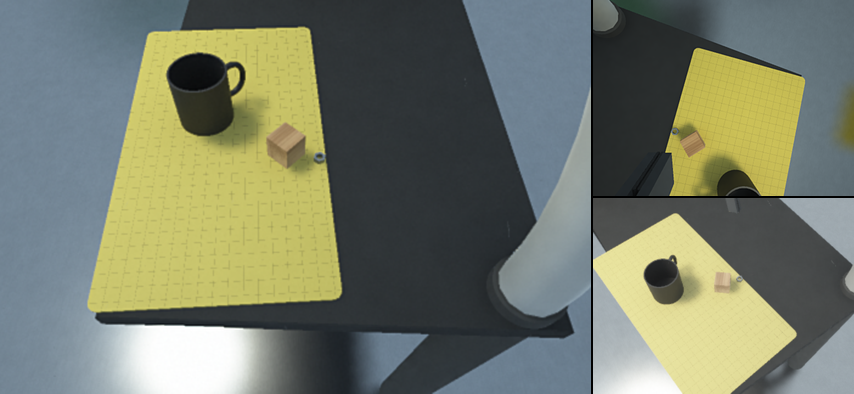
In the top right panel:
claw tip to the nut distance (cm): 31.4
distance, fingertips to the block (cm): 27.8
